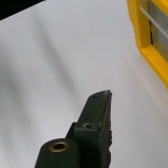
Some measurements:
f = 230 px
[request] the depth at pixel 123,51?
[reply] 33 centimeters from the camera.
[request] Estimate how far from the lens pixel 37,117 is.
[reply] It's roughly 32 centimeters from the lens.
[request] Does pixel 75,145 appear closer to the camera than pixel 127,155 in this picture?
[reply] yes
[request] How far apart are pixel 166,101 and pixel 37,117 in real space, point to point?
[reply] Approximately 17 centimeters.
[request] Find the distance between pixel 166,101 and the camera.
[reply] 27 centimeters, roughly.
